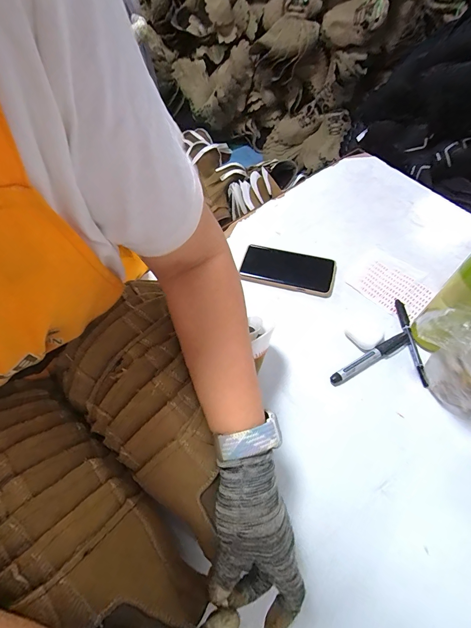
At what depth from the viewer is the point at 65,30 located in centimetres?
13.7

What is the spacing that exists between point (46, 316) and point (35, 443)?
0.466 feet

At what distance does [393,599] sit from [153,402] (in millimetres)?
346

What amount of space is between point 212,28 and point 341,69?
0.86 meters

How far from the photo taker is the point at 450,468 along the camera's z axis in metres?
0.40

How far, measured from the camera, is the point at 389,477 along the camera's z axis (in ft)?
1.32

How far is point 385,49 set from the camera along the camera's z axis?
1703mm

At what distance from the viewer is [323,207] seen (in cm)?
65.5

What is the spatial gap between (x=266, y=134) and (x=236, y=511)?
2.26 meters

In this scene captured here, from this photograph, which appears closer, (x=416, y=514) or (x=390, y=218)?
(x=416, y=514)

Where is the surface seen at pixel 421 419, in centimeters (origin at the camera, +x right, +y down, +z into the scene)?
(25.5, 14.4, 43.5)

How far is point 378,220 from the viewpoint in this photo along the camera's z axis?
2.076 ft

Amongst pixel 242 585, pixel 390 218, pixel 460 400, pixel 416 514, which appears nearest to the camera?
pixel 242 585

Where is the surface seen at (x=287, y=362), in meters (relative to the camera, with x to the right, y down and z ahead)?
(0.080, 0.074, 0.486)

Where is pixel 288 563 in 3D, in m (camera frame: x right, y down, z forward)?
(0.047, 0.221, 0.283)

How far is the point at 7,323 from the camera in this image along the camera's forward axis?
22.6 cm

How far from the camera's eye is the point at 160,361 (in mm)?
337

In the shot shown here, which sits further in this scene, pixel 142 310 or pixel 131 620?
pixel 142 310

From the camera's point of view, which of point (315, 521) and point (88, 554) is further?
point (315, 521)

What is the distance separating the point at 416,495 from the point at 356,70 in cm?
188.6

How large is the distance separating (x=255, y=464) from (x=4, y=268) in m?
0.24

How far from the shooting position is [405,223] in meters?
0.62

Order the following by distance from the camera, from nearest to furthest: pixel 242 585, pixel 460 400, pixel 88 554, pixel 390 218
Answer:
pixel 88 554 < pixel 242 585 < pixel 460 400 < pixel 390 218
